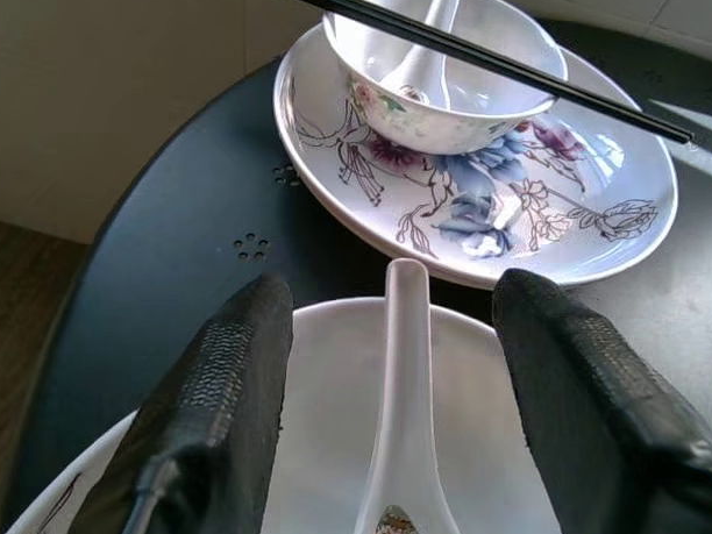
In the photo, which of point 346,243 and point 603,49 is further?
point 603,49

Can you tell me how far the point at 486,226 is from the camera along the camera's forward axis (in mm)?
234

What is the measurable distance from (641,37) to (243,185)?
1.316ft

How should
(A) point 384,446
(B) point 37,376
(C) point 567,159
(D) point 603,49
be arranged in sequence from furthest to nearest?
(D) point 603,49
(C) point 567,159
(B) point 37,376
(A) point 384,446

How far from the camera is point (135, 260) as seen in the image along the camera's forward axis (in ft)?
0.650

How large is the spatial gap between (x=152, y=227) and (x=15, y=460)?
10.0 centimetres

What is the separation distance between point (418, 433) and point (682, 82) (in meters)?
0.407

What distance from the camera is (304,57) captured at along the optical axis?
248 mm

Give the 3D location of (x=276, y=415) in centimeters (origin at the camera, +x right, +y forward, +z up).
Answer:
(-1.4, 8.3, -2.6)

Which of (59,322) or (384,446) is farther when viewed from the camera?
(59,322)

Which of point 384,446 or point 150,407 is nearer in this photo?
point 150,407

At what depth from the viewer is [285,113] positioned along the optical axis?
0.226m

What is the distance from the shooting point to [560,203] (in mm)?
248

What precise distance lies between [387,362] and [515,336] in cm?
5.3

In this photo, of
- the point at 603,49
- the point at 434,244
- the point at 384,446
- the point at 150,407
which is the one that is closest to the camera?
the point at 150,407

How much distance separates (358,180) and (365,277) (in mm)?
52

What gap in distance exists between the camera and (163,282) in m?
0.194

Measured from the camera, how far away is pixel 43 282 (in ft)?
2.972

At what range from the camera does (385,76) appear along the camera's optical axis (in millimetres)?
253

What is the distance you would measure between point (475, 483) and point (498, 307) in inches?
2.64

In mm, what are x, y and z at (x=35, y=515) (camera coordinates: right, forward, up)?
(-76, 113, -59)

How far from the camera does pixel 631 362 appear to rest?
6.4cm

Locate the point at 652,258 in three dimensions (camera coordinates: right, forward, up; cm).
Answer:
(16.2, 25.7, 0.5)
